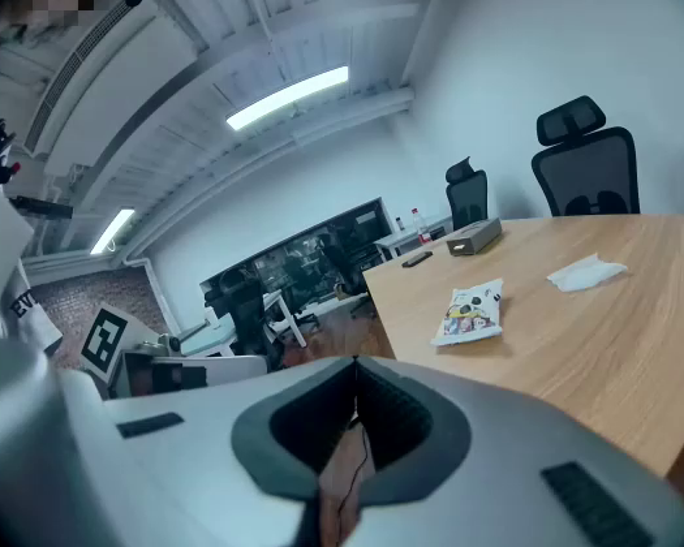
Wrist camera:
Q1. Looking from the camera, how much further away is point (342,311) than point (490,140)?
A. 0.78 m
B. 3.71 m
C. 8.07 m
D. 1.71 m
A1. D

